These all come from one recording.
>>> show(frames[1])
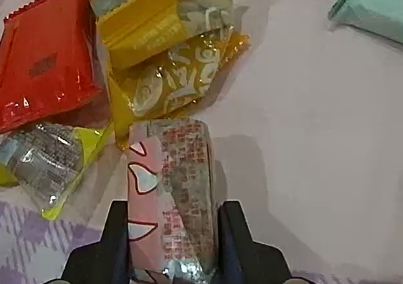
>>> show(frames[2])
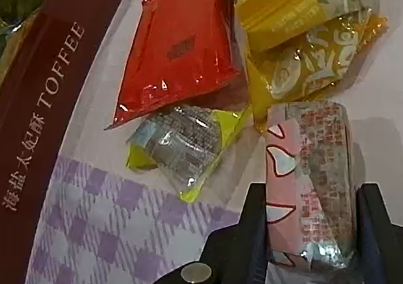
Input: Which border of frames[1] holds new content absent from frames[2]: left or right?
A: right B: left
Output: A: right
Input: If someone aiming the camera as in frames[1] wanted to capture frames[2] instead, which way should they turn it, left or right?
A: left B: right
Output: A: left
